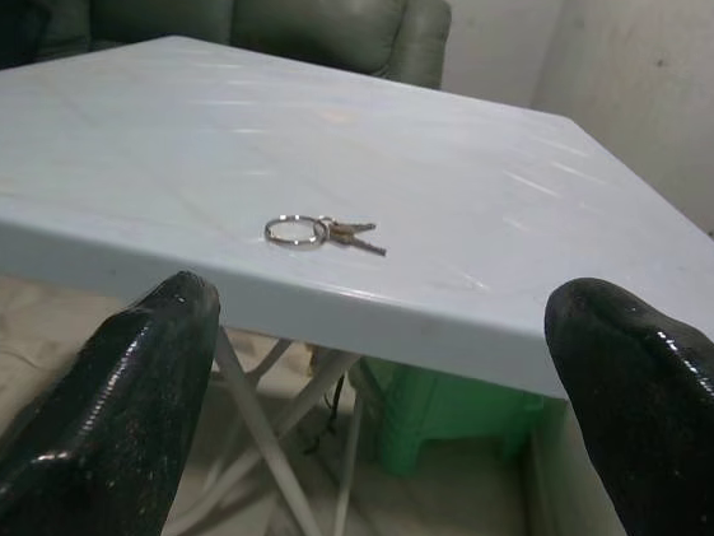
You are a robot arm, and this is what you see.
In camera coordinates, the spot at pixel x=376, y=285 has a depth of 31 centimetres.
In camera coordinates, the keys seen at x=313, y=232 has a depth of 36 centimetres.
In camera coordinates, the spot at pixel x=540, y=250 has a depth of 40 centimetres.
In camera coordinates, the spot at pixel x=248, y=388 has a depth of 60 centimetres.
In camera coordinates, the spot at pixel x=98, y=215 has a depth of 33 centimetres.
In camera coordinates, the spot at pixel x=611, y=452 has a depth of 8 centimetres.
